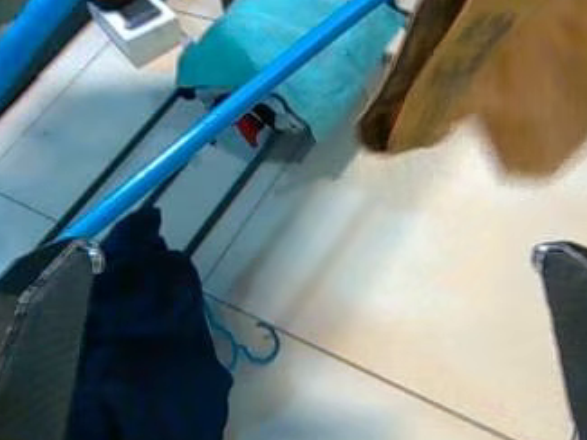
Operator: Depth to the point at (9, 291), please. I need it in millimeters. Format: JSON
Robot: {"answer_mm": 88}
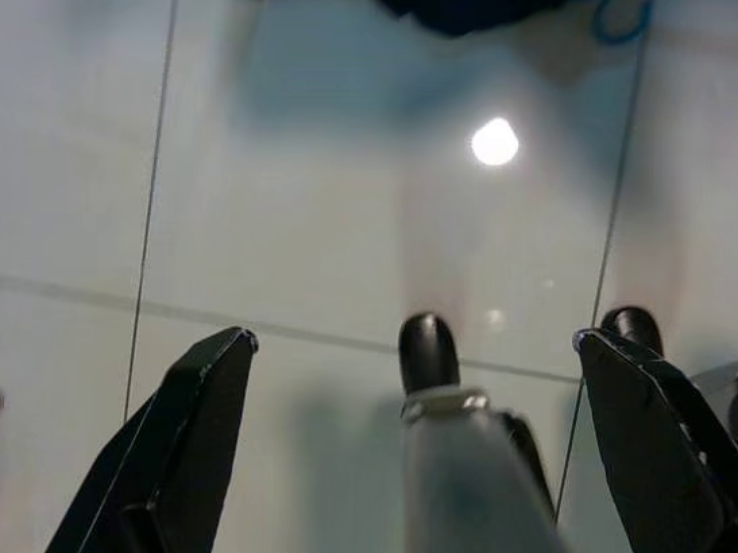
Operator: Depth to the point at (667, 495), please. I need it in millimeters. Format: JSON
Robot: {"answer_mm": 78}
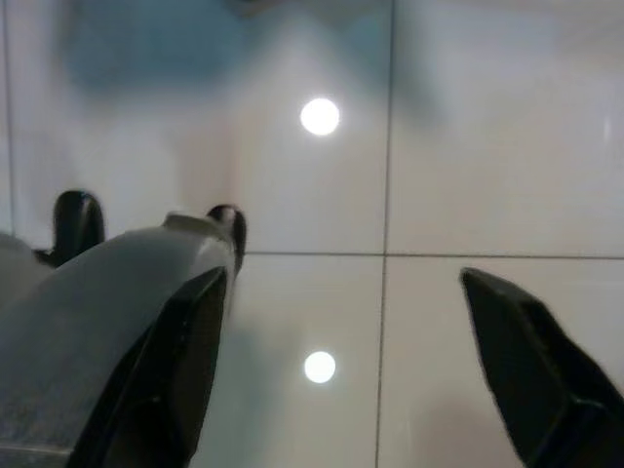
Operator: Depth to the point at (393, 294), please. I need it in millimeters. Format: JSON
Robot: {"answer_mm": 614}
